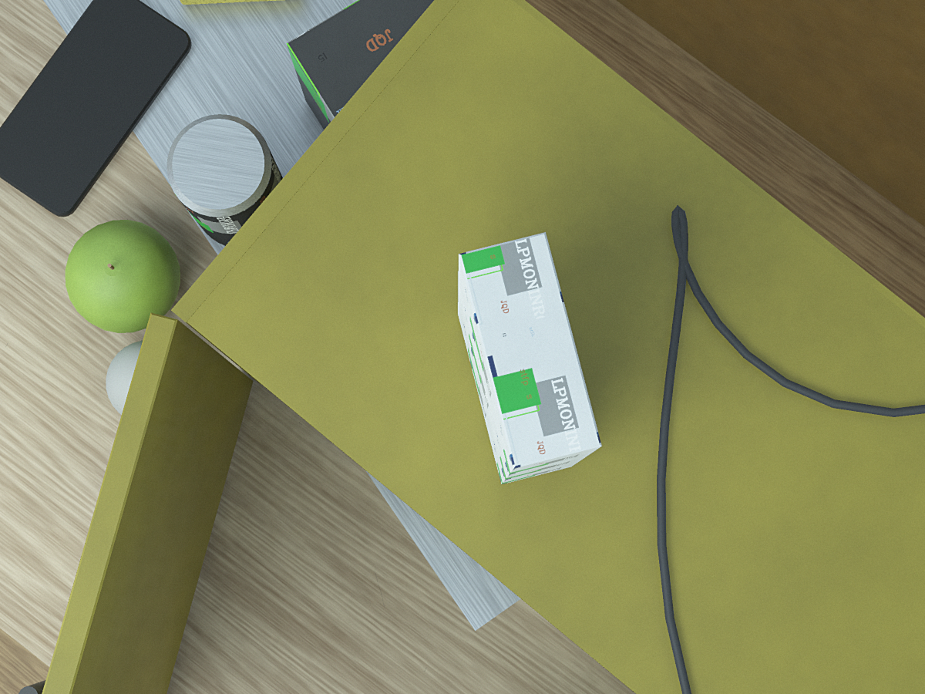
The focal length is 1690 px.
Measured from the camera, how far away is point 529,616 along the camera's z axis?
1.153m

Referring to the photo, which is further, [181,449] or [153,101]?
[153,101]

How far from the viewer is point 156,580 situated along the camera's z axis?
3.227 feet

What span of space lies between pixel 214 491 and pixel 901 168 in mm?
1083

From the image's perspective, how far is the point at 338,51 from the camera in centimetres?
105.4

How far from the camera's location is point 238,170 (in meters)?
1.062

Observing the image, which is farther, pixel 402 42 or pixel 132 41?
pixel 132 41

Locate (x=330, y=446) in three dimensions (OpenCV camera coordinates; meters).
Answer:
(-0.091, 0.068, 1.166)

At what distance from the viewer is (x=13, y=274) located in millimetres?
1178

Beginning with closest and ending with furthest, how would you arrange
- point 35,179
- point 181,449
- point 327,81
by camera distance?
point 181,449
point 327,81
point 35,179

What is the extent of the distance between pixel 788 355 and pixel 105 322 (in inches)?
19.17

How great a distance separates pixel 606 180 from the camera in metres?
0.857

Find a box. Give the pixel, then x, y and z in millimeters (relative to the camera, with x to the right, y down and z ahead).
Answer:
(524, 358), at (24, 5, 667)

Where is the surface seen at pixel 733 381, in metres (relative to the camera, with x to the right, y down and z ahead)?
(0.135, 0.017, 0.845)

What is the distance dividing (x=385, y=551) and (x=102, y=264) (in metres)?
0.271

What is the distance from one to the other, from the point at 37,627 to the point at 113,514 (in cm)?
35.2

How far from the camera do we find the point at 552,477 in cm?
83.9

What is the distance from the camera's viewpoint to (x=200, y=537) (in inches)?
43.81
